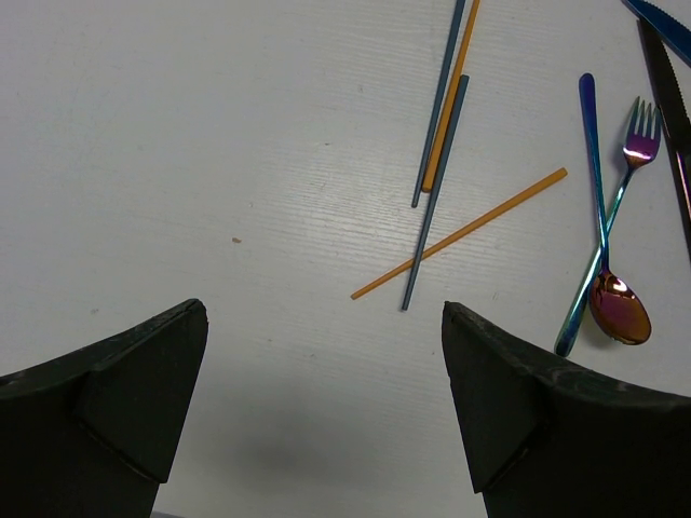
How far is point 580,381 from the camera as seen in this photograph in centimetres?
7.8

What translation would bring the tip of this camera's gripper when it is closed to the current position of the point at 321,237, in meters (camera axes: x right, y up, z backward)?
(-0.007, 0.036, -0.172)

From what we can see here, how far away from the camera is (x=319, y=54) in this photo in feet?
1.097

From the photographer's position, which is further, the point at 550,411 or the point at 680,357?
the point at 680,357

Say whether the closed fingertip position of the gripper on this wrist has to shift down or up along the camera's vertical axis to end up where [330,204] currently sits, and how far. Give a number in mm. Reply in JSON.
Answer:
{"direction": "up", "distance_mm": 61}

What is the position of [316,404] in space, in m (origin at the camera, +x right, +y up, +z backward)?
(-0.015, -0.104, -0.311)

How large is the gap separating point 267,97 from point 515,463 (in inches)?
12.33

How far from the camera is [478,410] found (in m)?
0.109

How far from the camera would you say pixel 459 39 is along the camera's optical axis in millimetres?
333

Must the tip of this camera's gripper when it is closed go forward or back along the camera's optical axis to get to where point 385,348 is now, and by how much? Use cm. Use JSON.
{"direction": "forward", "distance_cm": 16.5}

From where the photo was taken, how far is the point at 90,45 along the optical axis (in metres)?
0.339

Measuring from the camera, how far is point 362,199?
1.062ft

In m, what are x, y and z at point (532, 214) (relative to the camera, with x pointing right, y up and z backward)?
(0.149, 0.037, -0.321)

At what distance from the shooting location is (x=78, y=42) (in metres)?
0.340

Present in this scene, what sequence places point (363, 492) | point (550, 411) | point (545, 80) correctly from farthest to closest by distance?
point (545, 80), point (363, 492), point (550, 411)

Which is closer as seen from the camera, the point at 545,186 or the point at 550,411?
the point at 550,411

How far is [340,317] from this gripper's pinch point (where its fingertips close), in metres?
0.169

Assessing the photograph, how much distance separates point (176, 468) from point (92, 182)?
0.228 m

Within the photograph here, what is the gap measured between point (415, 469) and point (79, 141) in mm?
360

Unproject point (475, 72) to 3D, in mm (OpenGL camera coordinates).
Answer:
(109, 150, -331)

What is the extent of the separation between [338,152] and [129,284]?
0.622 feet

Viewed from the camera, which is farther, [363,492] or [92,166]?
[92,166]

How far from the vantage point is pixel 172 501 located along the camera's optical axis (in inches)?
12.12

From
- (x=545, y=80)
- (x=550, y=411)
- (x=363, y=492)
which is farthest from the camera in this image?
(x=545, y=80)

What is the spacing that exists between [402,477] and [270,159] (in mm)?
257

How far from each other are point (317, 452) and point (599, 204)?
0.281 metres

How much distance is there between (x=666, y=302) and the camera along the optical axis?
31.4 cm
